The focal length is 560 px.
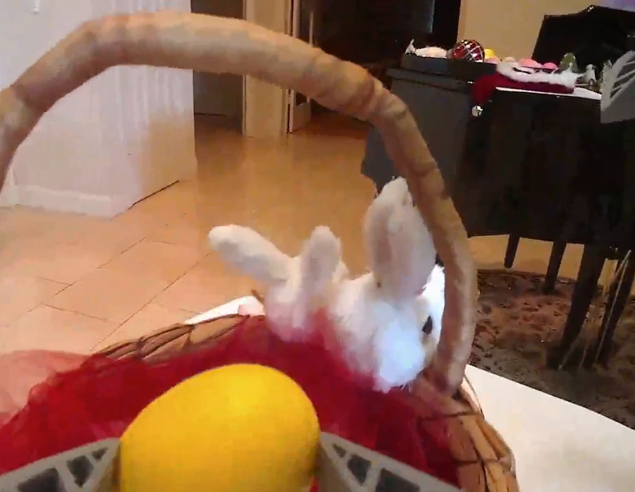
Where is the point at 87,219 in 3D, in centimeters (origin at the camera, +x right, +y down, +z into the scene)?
(-127.3, -16.7, 300.3)

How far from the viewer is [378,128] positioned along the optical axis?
0.635 ft

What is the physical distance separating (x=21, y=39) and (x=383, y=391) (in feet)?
10.623

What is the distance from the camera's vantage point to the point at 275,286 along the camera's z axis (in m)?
0.298

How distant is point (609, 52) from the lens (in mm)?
1477

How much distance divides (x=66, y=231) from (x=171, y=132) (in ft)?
3.517

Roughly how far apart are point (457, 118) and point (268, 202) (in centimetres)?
224.8

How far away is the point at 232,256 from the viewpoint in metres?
0.288

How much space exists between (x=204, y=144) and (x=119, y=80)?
66.29 inches

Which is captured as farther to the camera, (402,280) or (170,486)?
(402,280)

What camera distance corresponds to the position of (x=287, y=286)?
29.6 cm

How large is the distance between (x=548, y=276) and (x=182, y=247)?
169.3cm

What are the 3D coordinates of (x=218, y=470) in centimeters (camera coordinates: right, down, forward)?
(-1.9, 4.6, 10.8)

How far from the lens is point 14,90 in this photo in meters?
0.135

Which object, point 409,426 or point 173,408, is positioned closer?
point 173,408

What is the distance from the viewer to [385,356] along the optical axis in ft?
0.887

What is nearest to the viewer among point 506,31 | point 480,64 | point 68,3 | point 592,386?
point 480,64

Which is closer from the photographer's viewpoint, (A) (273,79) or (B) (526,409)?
(A) (273,79)

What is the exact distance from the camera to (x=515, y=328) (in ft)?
7.157

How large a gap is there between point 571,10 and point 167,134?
2343mm

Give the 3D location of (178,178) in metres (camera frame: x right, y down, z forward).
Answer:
(-0.908, -0.474, 3.723)

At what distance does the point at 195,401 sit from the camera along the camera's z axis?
116mm

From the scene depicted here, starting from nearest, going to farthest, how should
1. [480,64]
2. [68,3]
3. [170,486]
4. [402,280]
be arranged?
[170,486]
[402,280]
[480,64]
[68,3]
